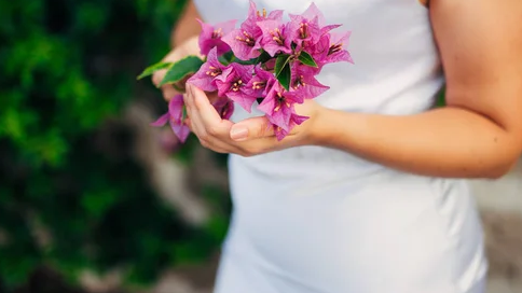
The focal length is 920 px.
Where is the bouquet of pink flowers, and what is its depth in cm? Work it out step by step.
Pixel: (257, 67)
Edge pixels: (138, 78), (347, 39)
Apparent span = sqrt((347 - 138)^2 + (78 - 39)^2) = 213 px
True span: about 24.5 cm
Distance from the camera = focal length * true span / apparent span = 920 * 24.5 / 213 = 105.8 cm
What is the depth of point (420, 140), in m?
1.257
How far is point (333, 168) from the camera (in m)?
1.376
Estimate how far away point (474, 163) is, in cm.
126.9
